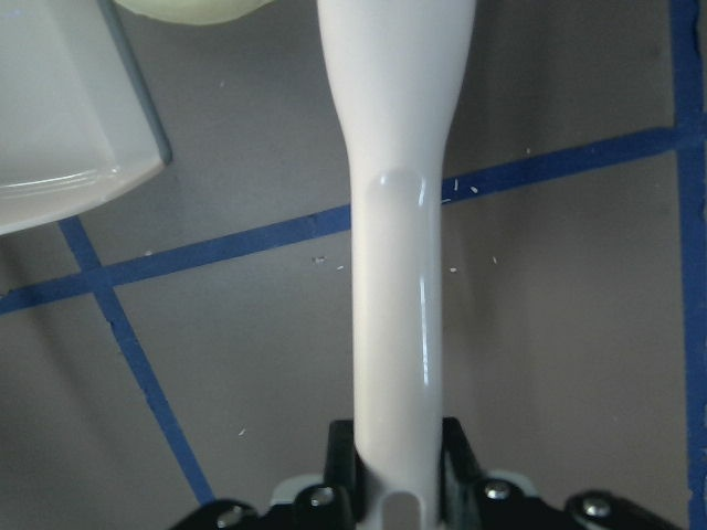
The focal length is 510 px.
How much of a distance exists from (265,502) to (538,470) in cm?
13.8

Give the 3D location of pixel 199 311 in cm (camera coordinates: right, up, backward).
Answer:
(-6.7, -2.0, -22.3)

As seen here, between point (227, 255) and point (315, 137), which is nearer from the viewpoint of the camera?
point (315, 137)

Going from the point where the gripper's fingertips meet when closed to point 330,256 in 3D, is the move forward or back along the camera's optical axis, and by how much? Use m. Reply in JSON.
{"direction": "forward", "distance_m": 0.048}

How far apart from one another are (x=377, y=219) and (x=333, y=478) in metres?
0.06

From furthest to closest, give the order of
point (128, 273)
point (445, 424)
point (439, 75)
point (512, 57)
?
point (128, 273) → point (512, 57) → point (445, 424) → point (439, 75)

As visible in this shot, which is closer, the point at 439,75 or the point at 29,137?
the point at 439,75

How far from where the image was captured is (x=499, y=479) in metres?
0.12

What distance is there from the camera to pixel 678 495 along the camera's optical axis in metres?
0.25

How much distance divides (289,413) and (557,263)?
136 millimetres

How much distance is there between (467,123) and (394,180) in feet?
0.24

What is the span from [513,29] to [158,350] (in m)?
0.19

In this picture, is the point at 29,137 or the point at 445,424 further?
the point at 29,137

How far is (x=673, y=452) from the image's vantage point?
9.31 inches

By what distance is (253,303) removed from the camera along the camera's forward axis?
21.9 centimetres

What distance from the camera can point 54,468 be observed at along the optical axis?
0.866 feet

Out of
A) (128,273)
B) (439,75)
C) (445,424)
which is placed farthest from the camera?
(128,273)

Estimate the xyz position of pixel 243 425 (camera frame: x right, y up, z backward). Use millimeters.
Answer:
(-53, -76, -246)

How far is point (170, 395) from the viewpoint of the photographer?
0.792ft

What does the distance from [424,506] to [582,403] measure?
128 mm

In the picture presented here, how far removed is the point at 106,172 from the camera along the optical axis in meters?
0.20

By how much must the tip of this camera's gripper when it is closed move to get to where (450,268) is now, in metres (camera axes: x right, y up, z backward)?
(0.026, 0.057, -0.047)

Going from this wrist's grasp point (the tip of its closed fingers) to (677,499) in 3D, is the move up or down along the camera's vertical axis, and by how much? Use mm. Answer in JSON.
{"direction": "down", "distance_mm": 55}

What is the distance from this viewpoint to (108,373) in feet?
0.78

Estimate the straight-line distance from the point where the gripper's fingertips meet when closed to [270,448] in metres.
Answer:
0.11

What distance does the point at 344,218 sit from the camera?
7.97 inches

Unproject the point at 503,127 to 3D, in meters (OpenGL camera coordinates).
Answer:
(0.054, 0.050, -0.186)
